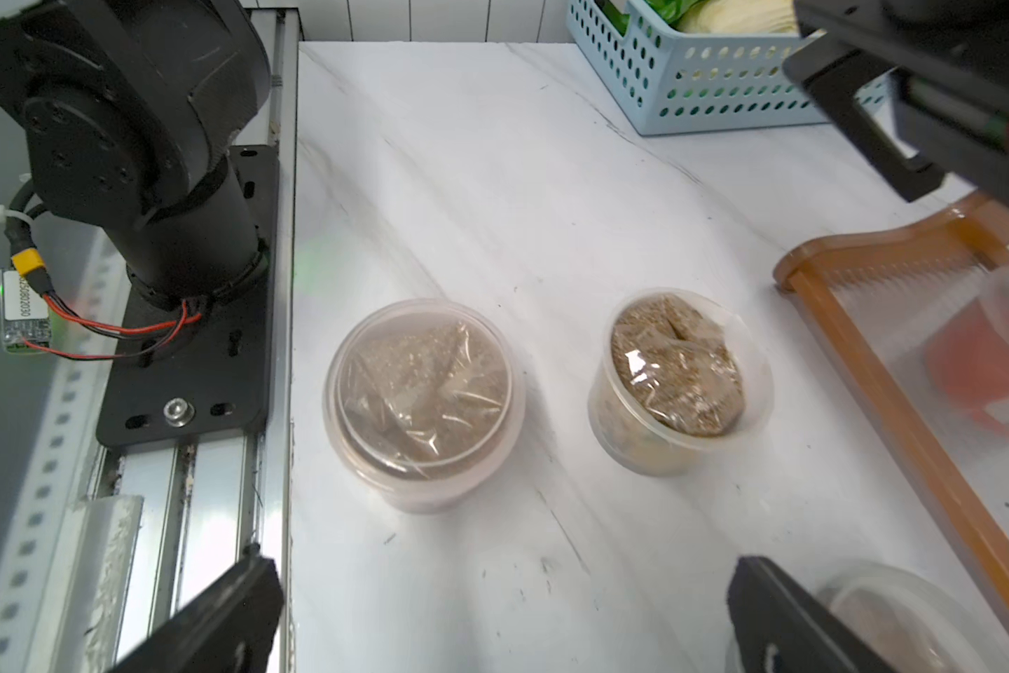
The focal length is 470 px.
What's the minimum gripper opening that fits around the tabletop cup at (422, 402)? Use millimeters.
76 millimeters
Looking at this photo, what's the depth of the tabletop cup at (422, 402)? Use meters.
0.186 meters
